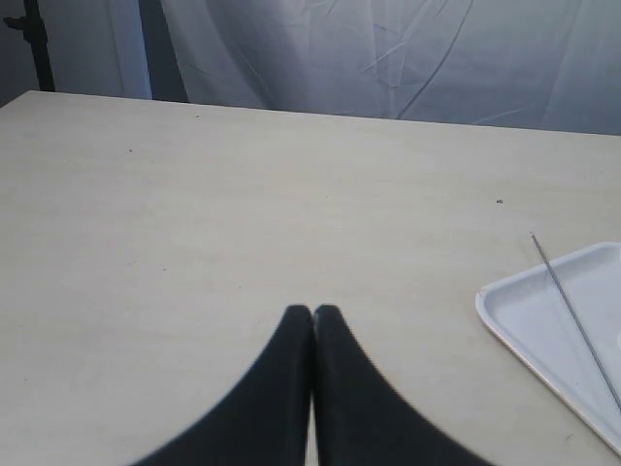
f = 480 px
**Question:** Guess how far the skewer at (572, 310) is from the lens. A rough figure will do.
**Answer:** Roughly 367 mm.

**Question:** Tell me the distance from the viewpoint to the spot at (81, 224). A rough figure will do.
**Answer:** Roughly 414 mm.

**Question:** Is the spot at (52, 305) located more distant from the camera compared to the spot at (75, 191)? True or false?
**Answer:** False.

